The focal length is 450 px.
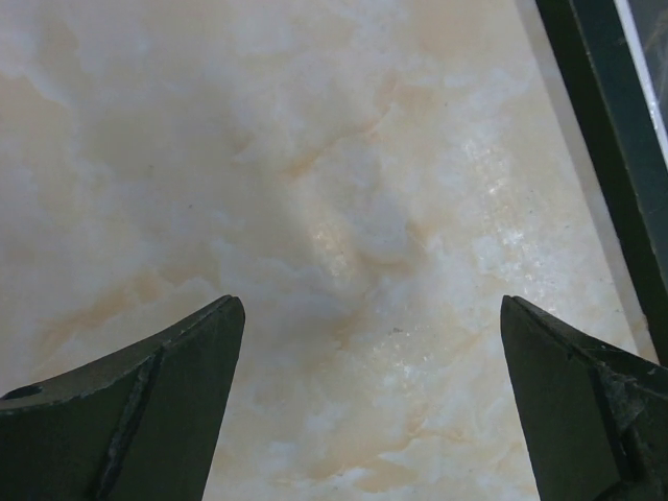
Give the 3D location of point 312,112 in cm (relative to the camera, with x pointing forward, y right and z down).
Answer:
(18.6, -0.8, -5.7)

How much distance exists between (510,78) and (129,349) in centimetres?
18.3

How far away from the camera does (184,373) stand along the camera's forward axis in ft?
0.346

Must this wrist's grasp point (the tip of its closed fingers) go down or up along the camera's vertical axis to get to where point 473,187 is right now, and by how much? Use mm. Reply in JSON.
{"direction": "up", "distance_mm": 48}

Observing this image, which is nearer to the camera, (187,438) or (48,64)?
(187,438)

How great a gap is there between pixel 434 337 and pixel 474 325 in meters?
0.020

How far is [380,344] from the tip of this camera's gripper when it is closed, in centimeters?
5.5

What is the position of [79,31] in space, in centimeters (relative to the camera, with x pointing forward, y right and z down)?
(17.3, -9.4, -8.1)

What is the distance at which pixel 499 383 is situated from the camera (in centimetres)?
20.7

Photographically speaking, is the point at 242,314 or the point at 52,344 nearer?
the point at 242,314

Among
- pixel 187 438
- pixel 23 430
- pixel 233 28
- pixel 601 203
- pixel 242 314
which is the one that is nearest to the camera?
pixel 23 430

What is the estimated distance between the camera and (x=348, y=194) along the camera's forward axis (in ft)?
0.627

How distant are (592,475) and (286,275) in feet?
0.434

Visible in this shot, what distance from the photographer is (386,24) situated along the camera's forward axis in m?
0.186

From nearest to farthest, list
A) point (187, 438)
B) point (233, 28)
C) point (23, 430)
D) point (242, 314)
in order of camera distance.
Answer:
point (23, 430) < point (187, 438) < point (242, 314) < point (233, 28)

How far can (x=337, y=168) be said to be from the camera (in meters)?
0.189

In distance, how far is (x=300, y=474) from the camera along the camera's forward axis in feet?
0.654

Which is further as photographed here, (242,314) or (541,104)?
(541,104)

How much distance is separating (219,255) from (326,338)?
5.7 cm

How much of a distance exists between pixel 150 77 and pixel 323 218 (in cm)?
8.5

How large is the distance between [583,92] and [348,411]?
17.6 centimetres

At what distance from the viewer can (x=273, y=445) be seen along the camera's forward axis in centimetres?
19.7

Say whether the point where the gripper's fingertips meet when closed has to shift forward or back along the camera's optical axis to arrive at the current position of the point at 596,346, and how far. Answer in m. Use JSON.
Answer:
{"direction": "back", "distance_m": 0.053}

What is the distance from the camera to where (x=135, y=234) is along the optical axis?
0.598 feet

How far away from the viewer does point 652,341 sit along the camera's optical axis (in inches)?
8.50

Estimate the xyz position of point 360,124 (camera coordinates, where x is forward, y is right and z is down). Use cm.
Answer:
(18.9, 1.1, -5.3)

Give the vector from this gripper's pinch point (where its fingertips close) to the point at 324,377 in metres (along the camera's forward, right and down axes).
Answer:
(0.048, -0.016, 0.036)
